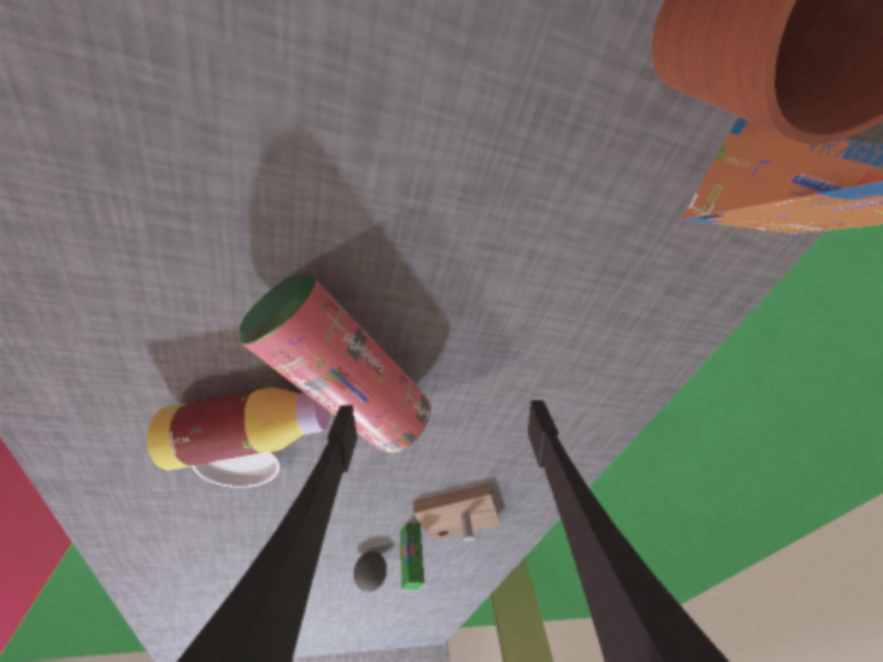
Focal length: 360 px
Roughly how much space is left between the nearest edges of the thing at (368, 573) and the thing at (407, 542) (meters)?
0.045 m

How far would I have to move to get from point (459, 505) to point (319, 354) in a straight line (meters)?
0.283 m

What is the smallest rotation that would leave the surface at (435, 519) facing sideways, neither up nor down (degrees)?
90 degrees

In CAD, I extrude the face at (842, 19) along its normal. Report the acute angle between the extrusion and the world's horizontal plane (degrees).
8 degrees

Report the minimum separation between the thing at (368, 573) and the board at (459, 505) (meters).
0.070 m

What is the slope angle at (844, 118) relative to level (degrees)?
81 degrees

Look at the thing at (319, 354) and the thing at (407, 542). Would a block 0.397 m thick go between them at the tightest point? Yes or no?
no

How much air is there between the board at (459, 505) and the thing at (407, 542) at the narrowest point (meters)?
0.007 m

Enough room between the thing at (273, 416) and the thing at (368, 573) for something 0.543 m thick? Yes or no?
no

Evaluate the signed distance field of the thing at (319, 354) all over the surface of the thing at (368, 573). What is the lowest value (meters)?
0.264 m

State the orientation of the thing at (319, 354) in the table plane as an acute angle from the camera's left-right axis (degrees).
60 degrees

